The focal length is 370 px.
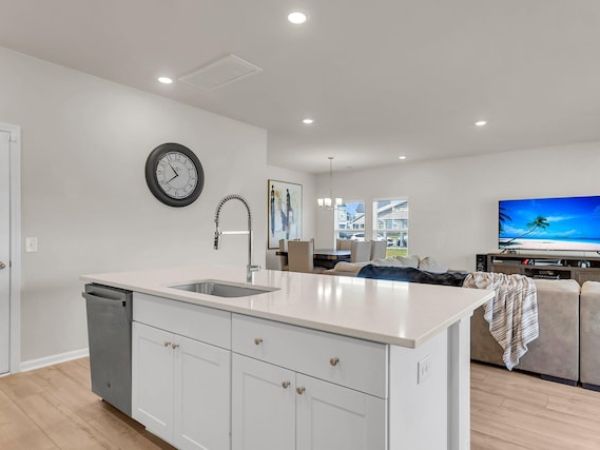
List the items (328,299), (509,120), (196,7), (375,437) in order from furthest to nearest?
(509,120), (196,7), (328,299), (375,437)

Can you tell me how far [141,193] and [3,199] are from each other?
112 centimetres

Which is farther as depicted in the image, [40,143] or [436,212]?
[436,212]

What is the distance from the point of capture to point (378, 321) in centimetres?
124

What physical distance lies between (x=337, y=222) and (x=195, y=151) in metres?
5.06

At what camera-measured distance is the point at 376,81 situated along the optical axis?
3501 millimetres

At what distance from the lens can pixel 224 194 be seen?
462 centimetres

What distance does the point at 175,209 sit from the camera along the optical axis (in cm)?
413

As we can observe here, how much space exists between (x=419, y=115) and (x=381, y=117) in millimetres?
455

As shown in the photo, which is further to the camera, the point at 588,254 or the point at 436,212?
the point at 436,212

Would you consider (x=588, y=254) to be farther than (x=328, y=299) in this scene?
Yes

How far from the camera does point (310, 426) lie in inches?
51.6

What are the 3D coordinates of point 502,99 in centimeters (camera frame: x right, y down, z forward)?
(216, -134, 390)

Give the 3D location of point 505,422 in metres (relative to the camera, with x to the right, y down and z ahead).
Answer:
(1.25, 1.19, 2.22)

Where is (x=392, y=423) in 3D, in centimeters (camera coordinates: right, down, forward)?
(29, 61, 115)

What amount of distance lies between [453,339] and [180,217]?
3.33m

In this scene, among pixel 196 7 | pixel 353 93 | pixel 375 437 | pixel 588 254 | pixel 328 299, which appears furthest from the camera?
pixel 588 254

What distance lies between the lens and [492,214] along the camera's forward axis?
6.54 metres

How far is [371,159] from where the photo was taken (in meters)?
7.21

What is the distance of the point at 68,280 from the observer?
131 inches

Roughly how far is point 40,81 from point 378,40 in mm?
2778

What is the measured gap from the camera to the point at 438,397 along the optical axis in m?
1.45

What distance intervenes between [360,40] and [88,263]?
300 cm
